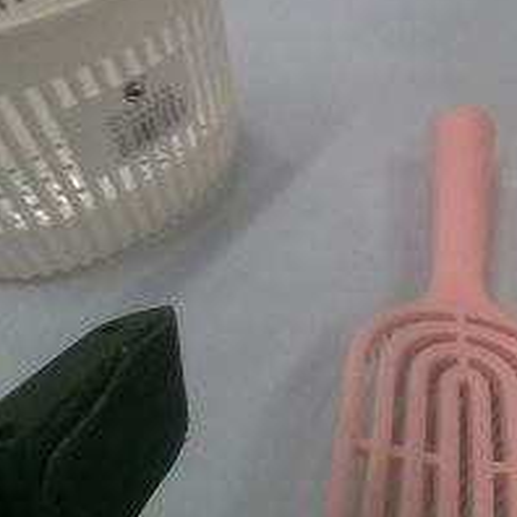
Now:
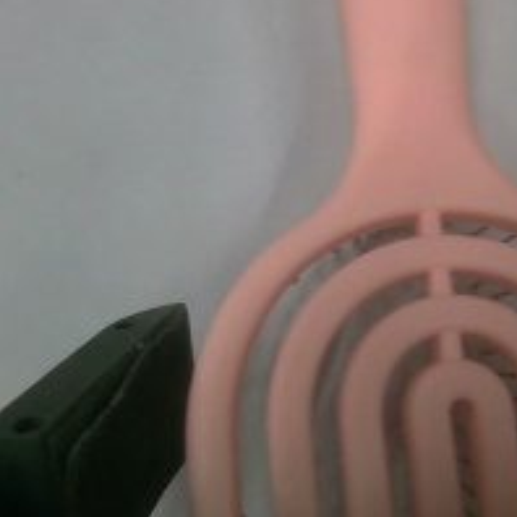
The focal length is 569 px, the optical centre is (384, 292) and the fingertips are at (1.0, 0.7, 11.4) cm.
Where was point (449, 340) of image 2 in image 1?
[462, 358]
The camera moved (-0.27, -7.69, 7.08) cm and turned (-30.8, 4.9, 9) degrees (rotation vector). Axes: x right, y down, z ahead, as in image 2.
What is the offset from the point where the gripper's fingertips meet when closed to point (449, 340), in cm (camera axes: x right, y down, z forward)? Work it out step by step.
In image 1: (462, 358)
Lens distortion: small
With the camera's turn undone = (462, 358) rotated by (30.8, -4.9, -9) degrees = (401, 28)
Disparity in y = 28 - 340 = -312 px
Pixels from centre = 28 - 292 = -264 px
Depth = (focal length * move down - pixels from centre * move ahead) / disparity = (569 * (-7.69) - (-264) * 7.08) / (-312) = (-4375.61 - (-1869.12)) / (-312) = -2506.49 / (-312) = 8.0 cm
Right of the camera = (x - centre x) * depth / focal length = (449 - 384) * 8.0 / 569 = 0.9 cm
Down from the camera = (y - centre y) * depth / focal length = (340 - 292) * 8.0 / 569 = 0.7 cm
From the fingertips = (right, down, depth) - fingertips = (0.9, 0.7, 8.0) - (1.0, 0.7, 11.4) = (-0.1, 0.0, -3.4) cm
Between the fingers? maybe
